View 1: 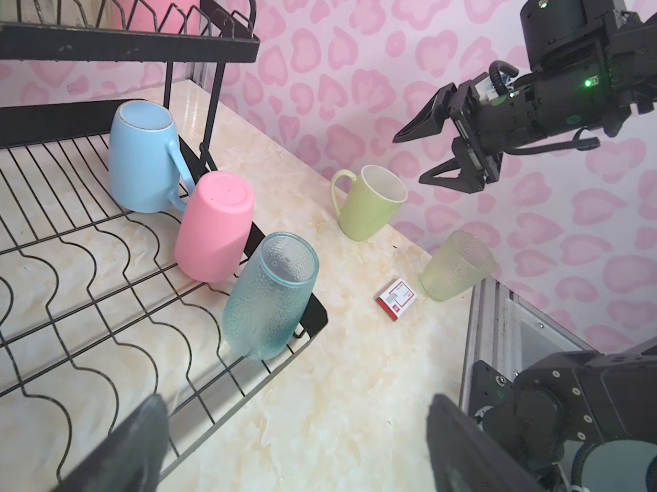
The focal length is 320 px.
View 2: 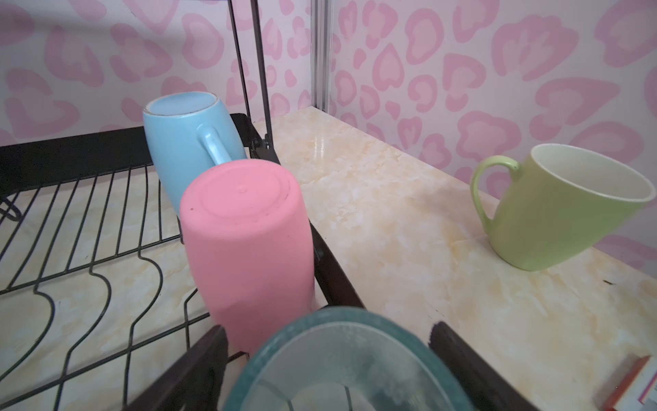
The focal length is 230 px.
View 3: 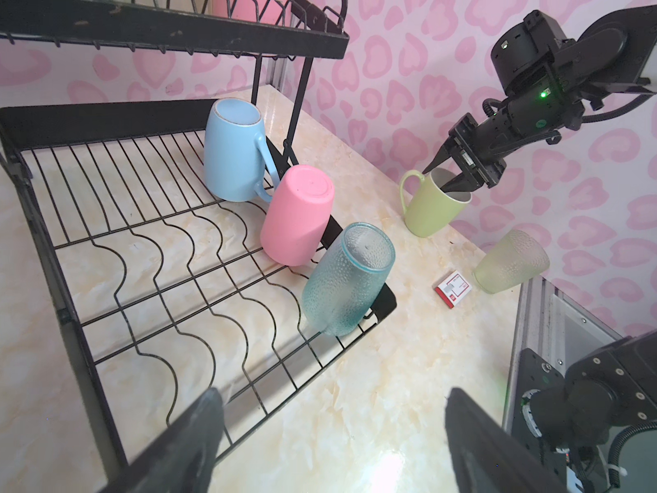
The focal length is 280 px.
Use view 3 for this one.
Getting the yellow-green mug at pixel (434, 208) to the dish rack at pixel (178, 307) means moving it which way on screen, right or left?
Left.
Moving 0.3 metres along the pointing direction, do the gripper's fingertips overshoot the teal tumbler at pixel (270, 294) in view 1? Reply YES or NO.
YES.
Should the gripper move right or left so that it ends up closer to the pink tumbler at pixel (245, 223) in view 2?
Left.
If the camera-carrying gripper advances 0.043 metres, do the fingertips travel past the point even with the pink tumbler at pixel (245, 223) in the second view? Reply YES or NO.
YES.
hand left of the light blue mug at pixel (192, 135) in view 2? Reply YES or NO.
NO.
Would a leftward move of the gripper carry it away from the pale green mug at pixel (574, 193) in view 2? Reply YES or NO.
YES.
